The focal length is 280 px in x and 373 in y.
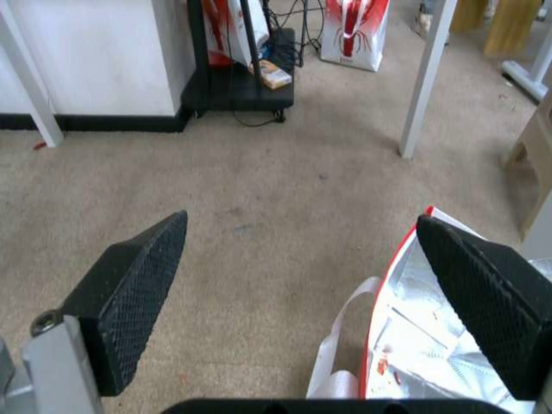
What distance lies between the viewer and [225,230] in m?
0.723

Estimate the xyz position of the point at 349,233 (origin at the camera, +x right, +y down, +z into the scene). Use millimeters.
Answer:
(184, 49, 718)

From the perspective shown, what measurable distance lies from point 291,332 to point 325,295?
10.4 centimetres

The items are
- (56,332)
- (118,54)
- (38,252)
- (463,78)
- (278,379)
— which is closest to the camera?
(56,332)

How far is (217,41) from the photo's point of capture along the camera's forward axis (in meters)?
1.107

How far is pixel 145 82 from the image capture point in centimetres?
92.2

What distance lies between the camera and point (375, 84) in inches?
49.71

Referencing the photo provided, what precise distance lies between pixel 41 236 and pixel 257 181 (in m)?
0.574

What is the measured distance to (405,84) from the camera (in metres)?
1.274

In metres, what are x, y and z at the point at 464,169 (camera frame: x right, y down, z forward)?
(0.591, -0.094, 0.877)

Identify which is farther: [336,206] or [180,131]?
[180,131]

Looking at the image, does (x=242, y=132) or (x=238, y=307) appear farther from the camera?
(x=242, y=132)

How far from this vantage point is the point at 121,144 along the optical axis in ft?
3.153

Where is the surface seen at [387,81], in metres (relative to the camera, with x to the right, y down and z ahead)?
(0.509, -0.443, 1.290)

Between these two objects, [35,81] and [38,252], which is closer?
[38,252]

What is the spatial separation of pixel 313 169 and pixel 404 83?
0.701m

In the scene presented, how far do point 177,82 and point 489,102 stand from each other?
4.165 ft

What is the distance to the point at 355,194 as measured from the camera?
809 mm

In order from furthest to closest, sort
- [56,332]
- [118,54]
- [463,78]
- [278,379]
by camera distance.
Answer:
[463,78] → [118,54] → [278,379] → [56,332]

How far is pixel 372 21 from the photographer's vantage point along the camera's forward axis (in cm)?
123.8

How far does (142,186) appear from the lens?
828 millimetres

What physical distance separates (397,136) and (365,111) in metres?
0.169

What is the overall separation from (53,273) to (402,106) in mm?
1226
